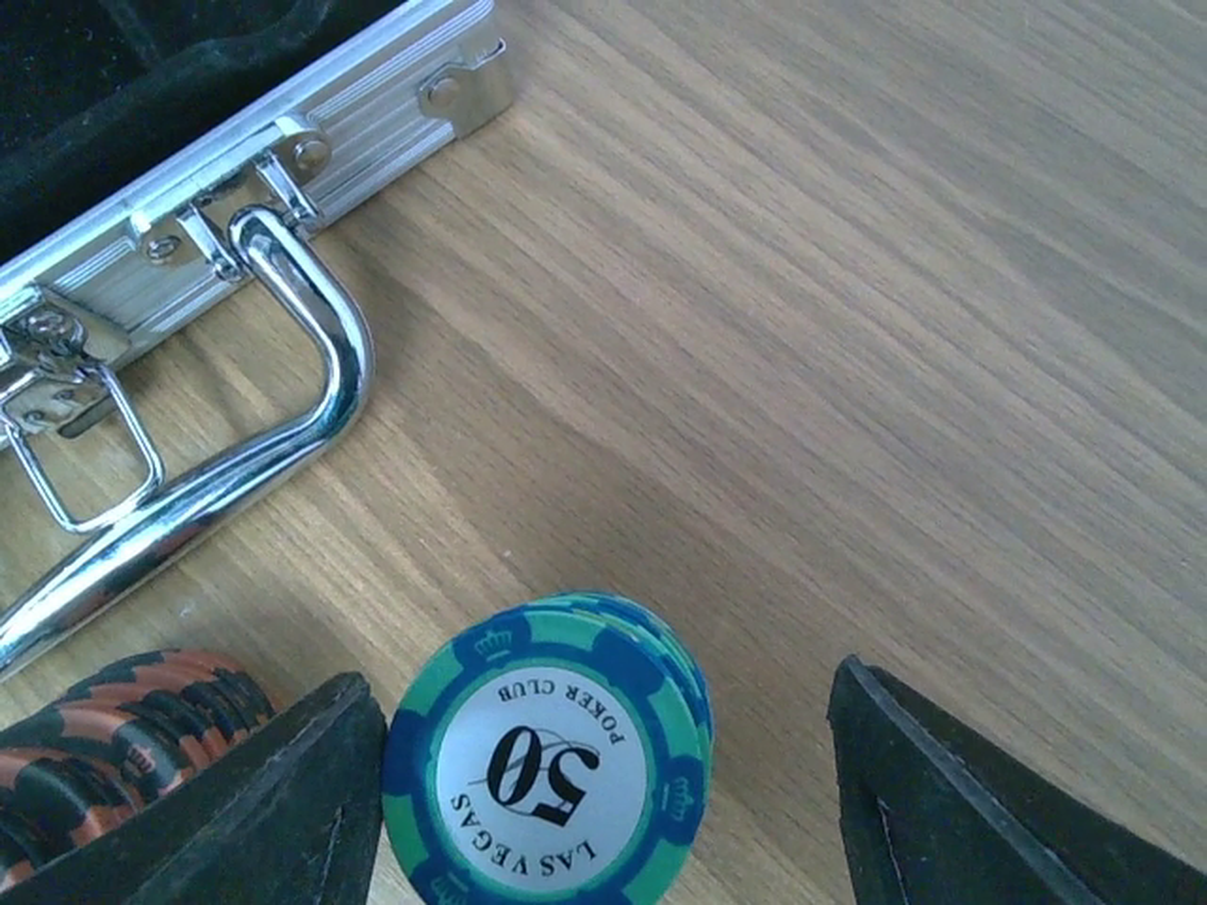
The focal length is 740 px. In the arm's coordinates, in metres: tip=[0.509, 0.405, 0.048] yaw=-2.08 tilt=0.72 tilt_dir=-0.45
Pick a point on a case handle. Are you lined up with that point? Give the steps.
Case handle: pixel (132, 547)
Going straight down, the gripper lands at: (610, 709)
Error right in the picture ≈ -0.081 m
Error up in the picture ≈ 0.024 m
Picture right, in the arm's axes = (cos(yaw), sin(yaw)) = (cos(-2.08), sin(-2.08)) = (-0.487, -0.873)
Picture up, in the arm's axes = (-sin(yaw), cos(yaw)) = (0.873, -0.487)
Move = error right × picture right + error up × picture up = -0.081 × (-0.487, -0.873) + 0.024 × (0.873, -0.487) = (0.060, 0.059) m
Goal = tip + move = (0.509, 0.405) + (0.060, 0.059) = (0.569, 0.464) m
Distance to move = √(0.060² + 0.059²) = 0.084 m
Lined up (within 0.02 m)? 0.084 ≥ 0.02, so no
